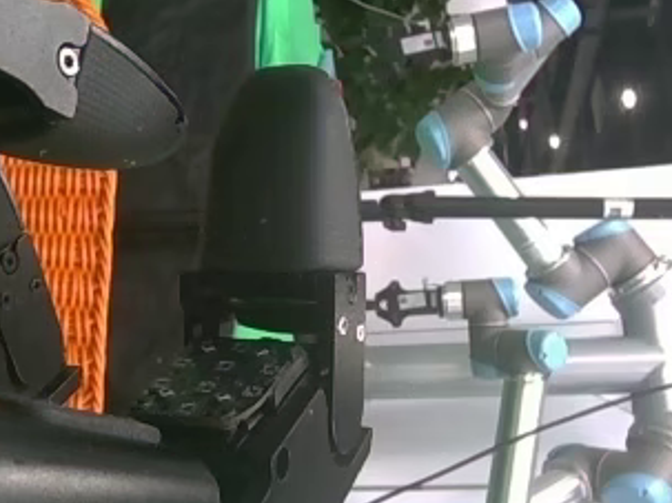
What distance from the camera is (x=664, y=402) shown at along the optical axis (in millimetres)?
1761

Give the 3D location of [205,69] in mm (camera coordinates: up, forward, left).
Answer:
(230, 1086, 167)

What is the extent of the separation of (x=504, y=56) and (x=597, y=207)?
1.580 feet

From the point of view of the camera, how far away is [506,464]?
1481 millimetres

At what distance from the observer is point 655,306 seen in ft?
5.950

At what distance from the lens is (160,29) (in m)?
1.116

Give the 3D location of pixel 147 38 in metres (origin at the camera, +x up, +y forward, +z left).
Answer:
(0.278, 1.111, 0.247)

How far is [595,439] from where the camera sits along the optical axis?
6.079 ft

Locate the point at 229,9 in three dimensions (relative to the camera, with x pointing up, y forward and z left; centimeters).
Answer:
(31.4, 112.0, 14.0)

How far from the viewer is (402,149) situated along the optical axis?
4.704m

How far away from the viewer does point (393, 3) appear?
4.593 meters

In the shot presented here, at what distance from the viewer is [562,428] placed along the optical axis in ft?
6.085

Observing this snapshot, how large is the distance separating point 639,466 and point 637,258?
41.8cm

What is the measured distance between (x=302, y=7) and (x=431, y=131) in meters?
0.389

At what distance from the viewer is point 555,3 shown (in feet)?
4.629

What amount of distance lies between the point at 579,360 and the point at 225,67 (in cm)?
104.7
